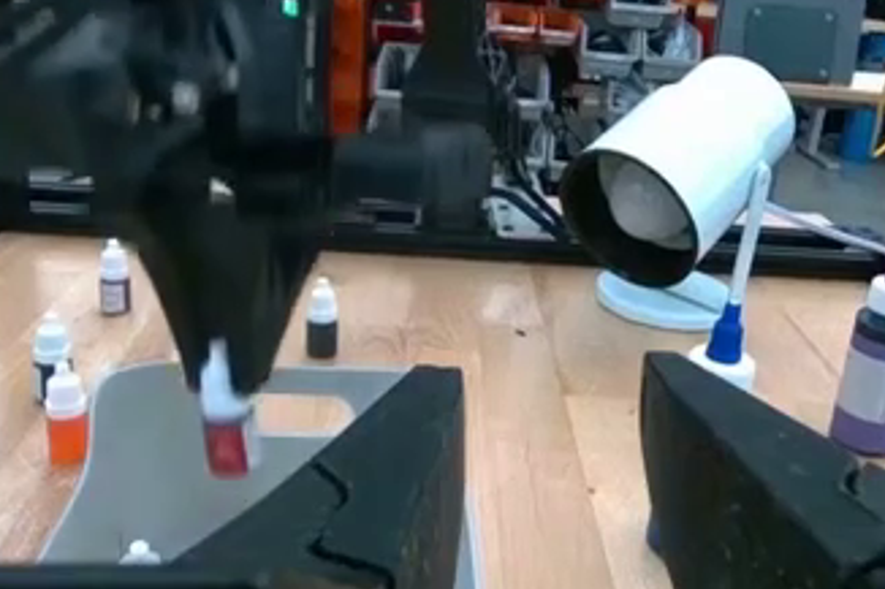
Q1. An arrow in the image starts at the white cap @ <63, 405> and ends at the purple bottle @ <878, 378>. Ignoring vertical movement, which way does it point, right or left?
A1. right

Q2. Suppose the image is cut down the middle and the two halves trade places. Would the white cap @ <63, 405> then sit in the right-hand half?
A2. yes

